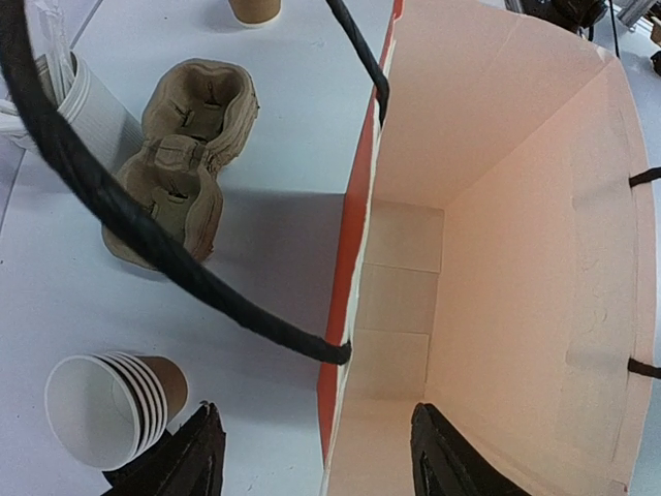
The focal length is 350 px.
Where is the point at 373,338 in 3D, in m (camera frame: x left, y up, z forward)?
(-0.052, -0.095, 0.337)

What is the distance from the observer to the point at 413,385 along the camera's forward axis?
0.327 metres

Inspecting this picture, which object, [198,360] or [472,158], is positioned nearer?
[472,158]

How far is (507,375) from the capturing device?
199mm

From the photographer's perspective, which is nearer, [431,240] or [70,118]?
[70,118]

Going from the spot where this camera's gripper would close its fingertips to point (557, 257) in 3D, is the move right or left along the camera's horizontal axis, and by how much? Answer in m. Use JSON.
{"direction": "right", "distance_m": 0.138}

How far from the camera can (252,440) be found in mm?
321

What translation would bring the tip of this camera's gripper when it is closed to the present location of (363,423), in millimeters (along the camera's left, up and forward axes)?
(-42, -123, 217)

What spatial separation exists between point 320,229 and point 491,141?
0.645ft

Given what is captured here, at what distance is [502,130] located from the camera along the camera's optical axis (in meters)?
0.206

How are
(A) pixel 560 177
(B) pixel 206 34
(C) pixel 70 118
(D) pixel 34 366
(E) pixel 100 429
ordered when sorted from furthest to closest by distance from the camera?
1. (B) pixel 206 34
2. (D) pixel 34 366
3. (C) pixel 70 118
4. (E) pixel 100 429
5. (A) pixel 560 177

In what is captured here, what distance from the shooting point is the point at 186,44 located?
1.370 feet

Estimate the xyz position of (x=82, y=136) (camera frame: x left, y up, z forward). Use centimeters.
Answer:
(22.7, 10.0, 27.2)

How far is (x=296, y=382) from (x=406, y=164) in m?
0.232

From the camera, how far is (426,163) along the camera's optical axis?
273 mm

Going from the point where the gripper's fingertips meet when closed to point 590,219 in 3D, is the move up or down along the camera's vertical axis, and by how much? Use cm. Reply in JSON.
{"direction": "up", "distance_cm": 6.5}

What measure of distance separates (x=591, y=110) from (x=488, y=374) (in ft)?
0.614

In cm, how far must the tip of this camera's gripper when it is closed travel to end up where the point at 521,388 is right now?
15.8

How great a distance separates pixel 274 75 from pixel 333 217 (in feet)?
0.651

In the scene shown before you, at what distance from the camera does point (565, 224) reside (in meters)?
0.167

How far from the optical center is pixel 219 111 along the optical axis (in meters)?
0.348

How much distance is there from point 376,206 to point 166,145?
0.217 metres

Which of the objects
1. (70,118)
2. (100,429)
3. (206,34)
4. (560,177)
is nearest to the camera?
(560,177)

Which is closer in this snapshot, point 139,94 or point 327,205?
point 327,205

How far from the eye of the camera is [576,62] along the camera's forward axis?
13.2 cm

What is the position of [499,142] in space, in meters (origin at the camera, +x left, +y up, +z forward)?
(-0.126, 0.071, 0.220)

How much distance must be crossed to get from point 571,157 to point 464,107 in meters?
0.072
